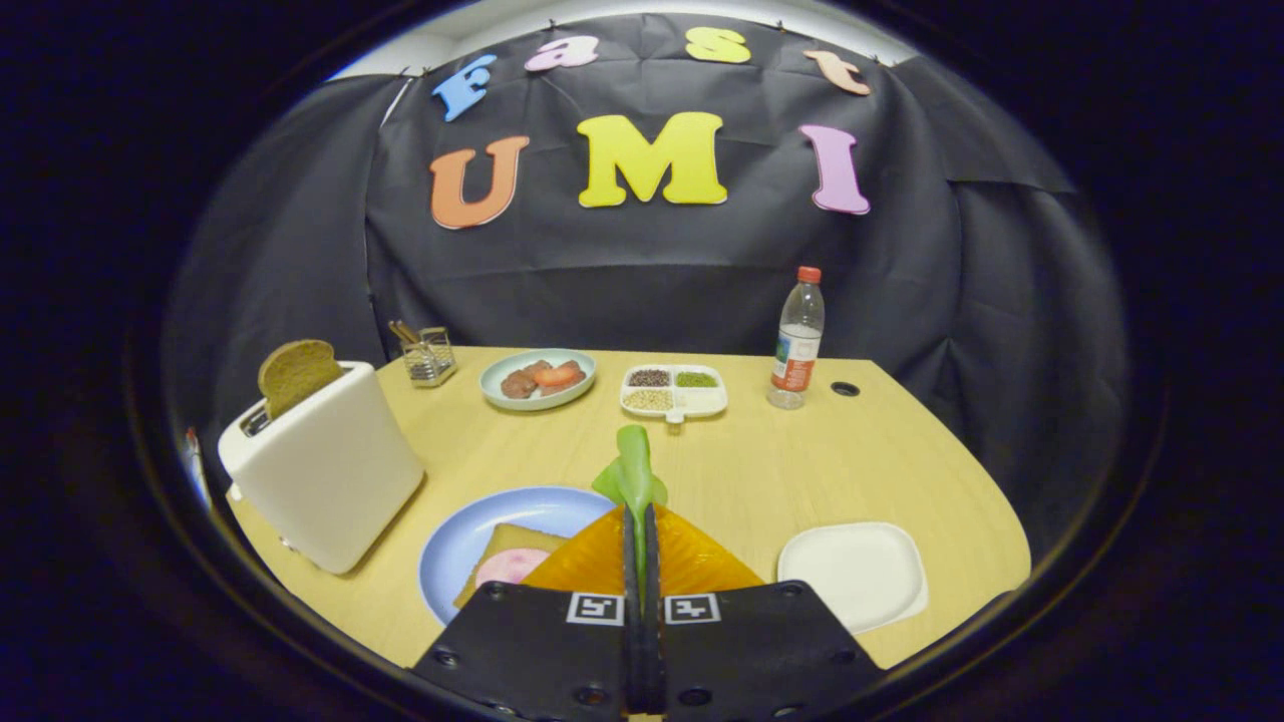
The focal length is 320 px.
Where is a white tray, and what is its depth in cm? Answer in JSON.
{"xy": [697, 399], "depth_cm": 46.7}
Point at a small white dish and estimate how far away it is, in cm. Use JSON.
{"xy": [858, 563], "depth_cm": 17.6}
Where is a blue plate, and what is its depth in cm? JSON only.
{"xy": [555, 509], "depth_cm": 25.7}
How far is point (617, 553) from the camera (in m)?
0.096
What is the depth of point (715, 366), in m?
0.628
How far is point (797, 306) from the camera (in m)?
0.406
